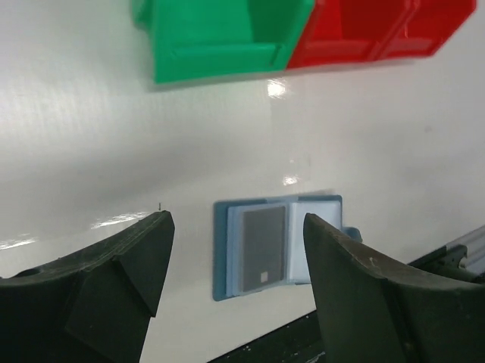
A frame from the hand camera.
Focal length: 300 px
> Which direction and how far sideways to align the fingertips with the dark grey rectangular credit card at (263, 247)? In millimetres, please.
22 millimetres right.
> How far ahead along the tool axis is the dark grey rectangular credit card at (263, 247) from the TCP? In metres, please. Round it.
~0.06 metres.
